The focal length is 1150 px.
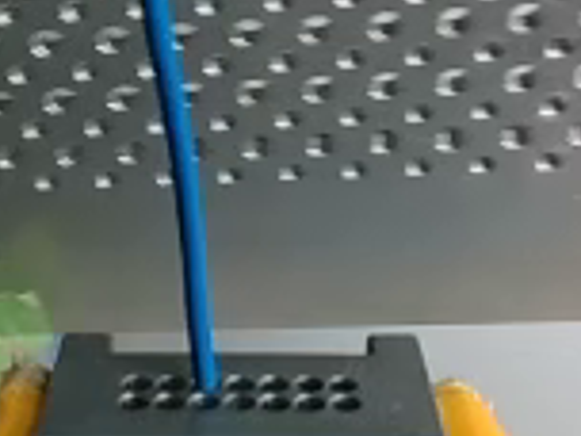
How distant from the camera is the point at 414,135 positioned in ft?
1.180

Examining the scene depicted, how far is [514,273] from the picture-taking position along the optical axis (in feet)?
1.285

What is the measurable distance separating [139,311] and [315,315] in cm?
6.2

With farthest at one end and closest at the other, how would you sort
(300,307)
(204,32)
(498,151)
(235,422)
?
(300,307)
(498,151)
(204,32)
(235,422)

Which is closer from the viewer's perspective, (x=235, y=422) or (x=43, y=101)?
(x=235, y=422)

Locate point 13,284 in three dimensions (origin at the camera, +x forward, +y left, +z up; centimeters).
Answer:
(39.7, 9.7, -2.3)

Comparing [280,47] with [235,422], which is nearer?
[235,422]

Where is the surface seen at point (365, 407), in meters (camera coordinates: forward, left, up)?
(0.130, -0.008, -0.021)

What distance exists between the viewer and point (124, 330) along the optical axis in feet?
1.346

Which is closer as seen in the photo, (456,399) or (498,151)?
(456,399)

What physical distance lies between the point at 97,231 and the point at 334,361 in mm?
255

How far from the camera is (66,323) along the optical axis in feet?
1.339

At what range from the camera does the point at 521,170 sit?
367 millimetres

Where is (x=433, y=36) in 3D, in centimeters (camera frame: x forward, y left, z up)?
(33.9, -4.2, 5.3)

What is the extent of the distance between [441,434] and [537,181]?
25.3 centimetres

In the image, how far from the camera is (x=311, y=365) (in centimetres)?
13.7

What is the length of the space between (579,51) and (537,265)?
8.0 centimetres

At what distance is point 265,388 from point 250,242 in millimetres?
251

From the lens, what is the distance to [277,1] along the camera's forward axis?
1.104 feet

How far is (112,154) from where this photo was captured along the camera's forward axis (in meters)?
0.364

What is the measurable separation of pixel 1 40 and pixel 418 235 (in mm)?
147

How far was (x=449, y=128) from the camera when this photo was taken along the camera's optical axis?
0.358 meters

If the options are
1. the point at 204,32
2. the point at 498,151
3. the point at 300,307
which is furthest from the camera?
the point at 300,307
